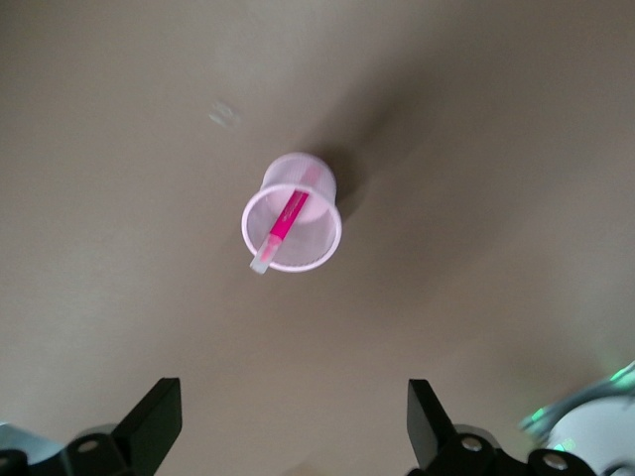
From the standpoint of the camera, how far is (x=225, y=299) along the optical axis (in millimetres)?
506

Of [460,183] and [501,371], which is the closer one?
[460,183]

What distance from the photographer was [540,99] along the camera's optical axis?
0.370 m

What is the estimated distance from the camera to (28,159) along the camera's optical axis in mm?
413

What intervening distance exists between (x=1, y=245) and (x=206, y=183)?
0.281 m

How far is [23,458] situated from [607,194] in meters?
0.517

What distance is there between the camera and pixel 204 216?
44.3 cm

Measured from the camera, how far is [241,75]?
0.364m

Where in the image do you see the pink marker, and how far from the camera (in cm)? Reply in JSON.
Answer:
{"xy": [285, 220], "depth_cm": 36.0}

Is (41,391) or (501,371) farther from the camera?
(41,391)

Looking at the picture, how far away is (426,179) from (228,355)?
369 millimetres

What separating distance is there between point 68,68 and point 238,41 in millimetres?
168

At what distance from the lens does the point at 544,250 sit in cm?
45.7

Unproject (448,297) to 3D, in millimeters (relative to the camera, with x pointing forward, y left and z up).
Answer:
(497, -166, -72)

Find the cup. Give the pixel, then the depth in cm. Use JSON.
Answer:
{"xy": [315, 249], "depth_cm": 40.0}

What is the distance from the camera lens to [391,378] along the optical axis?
57.8 cm

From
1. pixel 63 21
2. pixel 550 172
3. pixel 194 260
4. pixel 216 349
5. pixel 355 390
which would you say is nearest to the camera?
pixel 63 21

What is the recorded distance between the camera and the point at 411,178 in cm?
41.4

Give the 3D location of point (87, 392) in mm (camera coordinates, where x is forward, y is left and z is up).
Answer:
(603, 369, -238)
